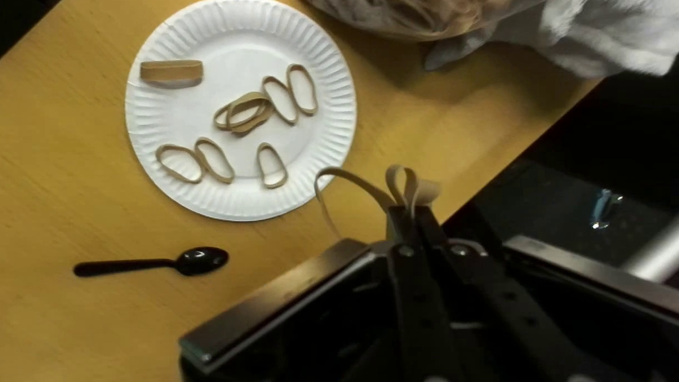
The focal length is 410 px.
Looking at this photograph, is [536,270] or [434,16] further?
[434,16]

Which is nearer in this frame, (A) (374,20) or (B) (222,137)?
(A) (374,20)

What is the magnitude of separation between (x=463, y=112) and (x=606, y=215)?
129.4cm

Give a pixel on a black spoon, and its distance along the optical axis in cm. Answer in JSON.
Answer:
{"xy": [201, 260], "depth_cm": 45.3}

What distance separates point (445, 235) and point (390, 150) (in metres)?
0.346

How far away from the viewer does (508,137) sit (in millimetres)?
519

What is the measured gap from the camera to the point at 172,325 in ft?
1.594

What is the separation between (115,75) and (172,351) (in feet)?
1.075

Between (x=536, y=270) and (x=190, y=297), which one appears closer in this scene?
(x=536, y=270)

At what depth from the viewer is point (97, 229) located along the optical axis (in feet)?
1.390

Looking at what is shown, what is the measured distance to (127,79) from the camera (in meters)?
0.378

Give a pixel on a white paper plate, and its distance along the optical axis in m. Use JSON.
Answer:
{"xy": [237, 208], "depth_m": 0.445}

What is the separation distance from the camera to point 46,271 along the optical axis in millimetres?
425

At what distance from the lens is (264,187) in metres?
0.450

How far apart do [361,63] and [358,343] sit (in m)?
0.364

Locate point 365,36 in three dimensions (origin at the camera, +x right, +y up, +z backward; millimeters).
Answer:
(27, 162, -427)

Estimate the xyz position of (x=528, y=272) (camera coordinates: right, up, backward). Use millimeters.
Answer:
(55, -24, -117)

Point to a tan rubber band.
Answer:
(428, 192)

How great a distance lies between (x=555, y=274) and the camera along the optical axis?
4.43 inches

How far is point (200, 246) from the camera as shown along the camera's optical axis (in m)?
0.458
